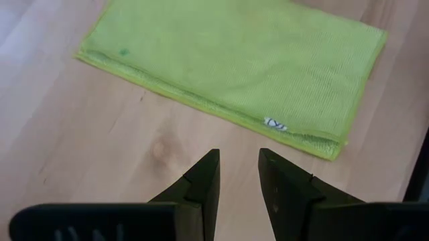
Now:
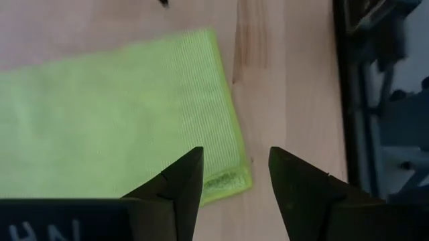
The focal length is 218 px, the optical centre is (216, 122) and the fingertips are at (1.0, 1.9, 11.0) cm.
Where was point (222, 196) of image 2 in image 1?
[308, 151]
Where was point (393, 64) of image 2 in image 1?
out of view
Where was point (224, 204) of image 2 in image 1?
[304, 157]
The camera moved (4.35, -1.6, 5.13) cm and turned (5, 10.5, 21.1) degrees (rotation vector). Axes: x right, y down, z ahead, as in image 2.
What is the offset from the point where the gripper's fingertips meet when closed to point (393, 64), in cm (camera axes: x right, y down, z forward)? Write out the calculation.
Match in image 1: out of view, so can't triangulate
Depth by eye ~ 17.0 cm
Right of the camera ~ 14.1 cm
Down from the camera ~ -4.6 cm
From the fingertips = (right, down, depth) - fingertips = (14.1, -4.6, 17.0) - (1.0, 1.9, 11.0) = (13.1, -6.5, 6.0) cm
Would the fingertips close on that exact spot? no
